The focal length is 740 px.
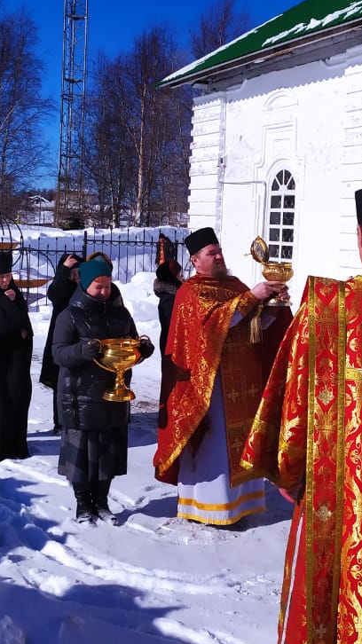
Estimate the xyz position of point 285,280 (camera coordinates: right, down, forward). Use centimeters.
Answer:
(58, -23, 412)

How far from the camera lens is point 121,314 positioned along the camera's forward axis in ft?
15.9

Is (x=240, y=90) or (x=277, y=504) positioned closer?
(x=277, y=504)

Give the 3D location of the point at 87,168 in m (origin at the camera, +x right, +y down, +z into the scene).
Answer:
(-4.32, -7.12, 34.08)

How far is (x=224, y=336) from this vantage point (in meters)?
4.78

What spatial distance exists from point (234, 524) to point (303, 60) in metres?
9.25

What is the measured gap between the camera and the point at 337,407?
7.96 feet

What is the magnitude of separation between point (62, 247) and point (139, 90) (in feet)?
48.6

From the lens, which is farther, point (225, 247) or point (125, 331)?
point (225, 247)

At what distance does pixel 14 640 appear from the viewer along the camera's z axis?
10.1 ft

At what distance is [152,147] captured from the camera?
1243 inches

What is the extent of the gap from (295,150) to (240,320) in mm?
8253

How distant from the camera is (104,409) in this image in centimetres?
468

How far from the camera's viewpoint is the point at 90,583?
4.01 m

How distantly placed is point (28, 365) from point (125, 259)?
48.5 ft

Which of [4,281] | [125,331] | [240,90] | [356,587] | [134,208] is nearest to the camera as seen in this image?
[356,587]

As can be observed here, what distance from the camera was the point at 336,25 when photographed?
10.2 metres

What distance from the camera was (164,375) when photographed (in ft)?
16.4

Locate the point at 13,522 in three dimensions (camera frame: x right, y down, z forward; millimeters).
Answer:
(-1064, 1270, 4842)

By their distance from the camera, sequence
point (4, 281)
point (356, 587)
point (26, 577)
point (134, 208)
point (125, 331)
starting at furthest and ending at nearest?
point (134, 208) > point (4, 281) > point (125, 331) > point (26, 577) > point (356, 587)

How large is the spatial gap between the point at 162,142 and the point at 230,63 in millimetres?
19698

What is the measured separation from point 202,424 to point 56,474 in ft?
5.10

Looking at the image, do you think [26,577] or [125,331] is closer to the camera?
[26,577]
